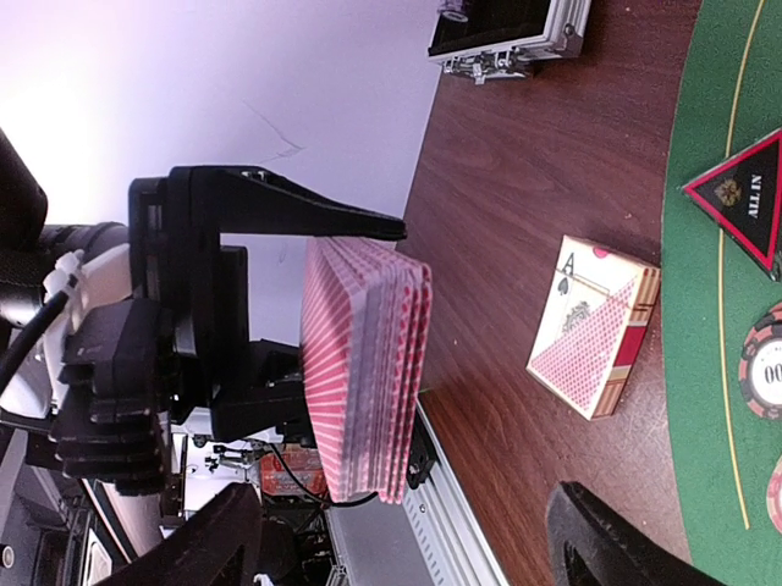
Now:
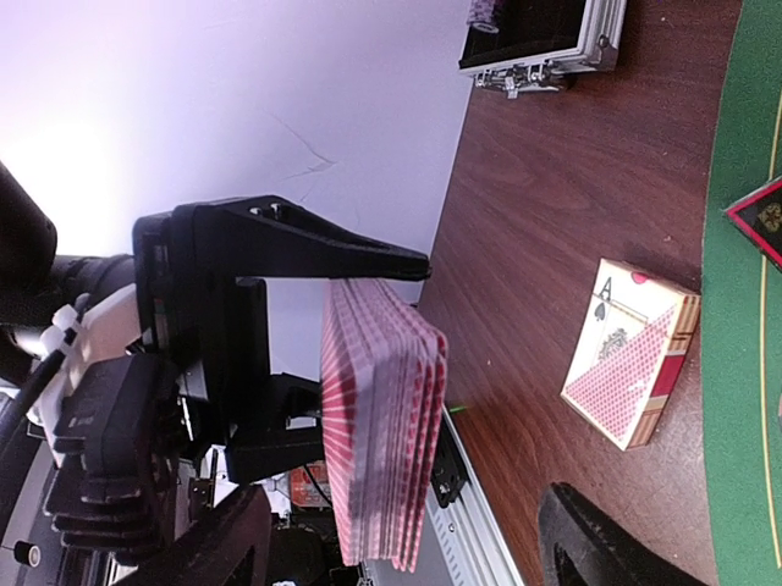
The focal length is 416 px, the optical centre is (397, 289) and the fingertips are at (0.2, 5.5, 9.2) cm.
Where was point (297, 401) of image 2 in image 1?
[276, 364]
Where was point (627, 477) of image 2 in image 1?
[594, 448]
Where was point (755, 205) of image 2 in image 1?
[712, 182]
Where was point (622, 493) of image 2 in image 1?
[590, 464]
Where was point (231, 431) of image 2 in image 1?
[214, 392]
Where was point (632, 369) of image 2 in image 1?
[595, 340]
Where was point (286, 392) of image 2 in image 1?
[265, 356]
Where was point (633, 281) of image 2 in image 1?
[595, 255]
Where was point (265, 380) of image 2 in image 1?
[246, 344]
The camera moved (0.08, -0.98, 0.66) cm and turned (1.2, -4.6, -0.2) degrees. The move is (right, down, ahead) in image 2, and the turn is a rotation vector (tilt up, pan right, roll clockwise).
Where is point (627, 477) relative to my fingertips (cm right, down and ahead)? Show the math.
Match in image 1: (594, 448)
Lens distortion: too large to triangulate
Estimated depth ≈ 20.3 cm
Right of the camera ≈ 13.7 cm
Down from the camera ≈ 11.2 cm
Offset = (right, down, depth) − fingertips = (13.7, 11.2, 20.3) − (0.2, 5.5, 9.2) = (13.5, 5.7, 11.1) cm
Between the fingers? no
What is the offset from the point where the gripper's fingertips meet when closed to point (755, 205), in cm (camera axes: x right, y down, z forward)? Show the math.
Match in image 1: (712, 182)
Lens distortion: too large to triangulate
Estimated depth ≈ 13.1 cm
Right of the camera ≈ 15.6 cm
Down from the camera ≈ -3.7 cm
Offset = (right, down, depth) − fingertips = (15.6, -3.7, 13.1) − (0.2, 5.5, 9.2) = (15.4, -9.2, 3.9) cm
Between the fingers? no
